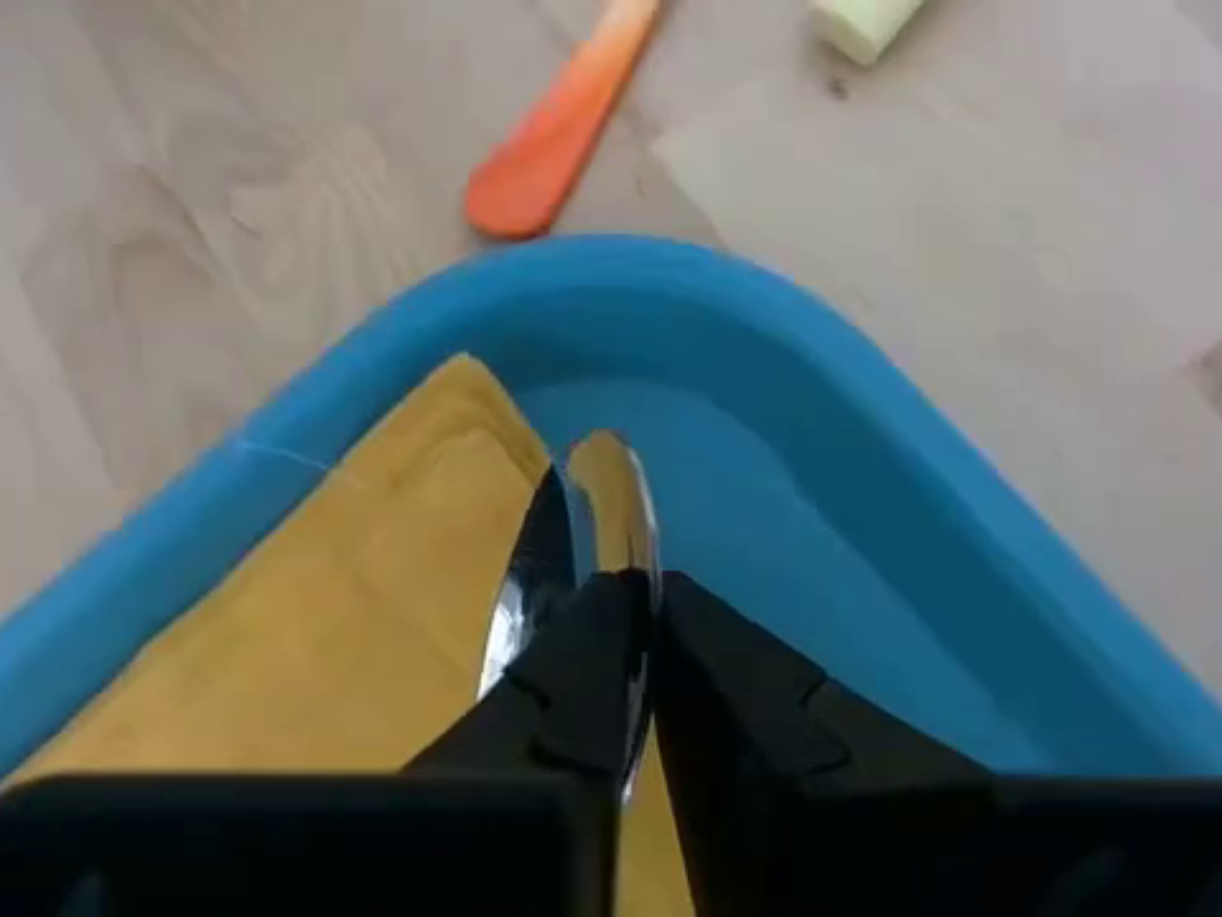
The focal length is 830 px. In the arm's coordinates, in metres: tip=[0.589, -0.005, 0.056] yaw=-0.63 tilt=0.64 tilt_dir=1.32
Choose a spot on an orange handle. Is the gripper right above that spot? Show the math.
Orange handle: at (556, 126)
Going straight down, the gripper lands at: (682, 624)
Gap right in the picture ≈ -0.024 m
Gap up in the picture ≈ 0.109 m
Picture right, in the arm's axes = (cos(yaw), sin(yaw)) = (cos(-0.63), sin(-0.63)) = (0.808, -0.589)
Picture up, in the arm's axes = (-sin(yaw), cos(yaw)) = (0.589, 0.808)
Move = gap right * picture right + gap up * picture up = -0.024 * (0.808, -0.589) + 0.109 * (0.589, 0.808) = (0.045, 0.102) m
New position = tip + move = (0.589, -0.005) + (0.045, 0.102) = (0.634, 0.097) m
Distance to move = sqrt(0.045^2 + 0.102^2) = 0.111 m
Lined up (within 0.02 m)? 0.111 >= 0.02, so no
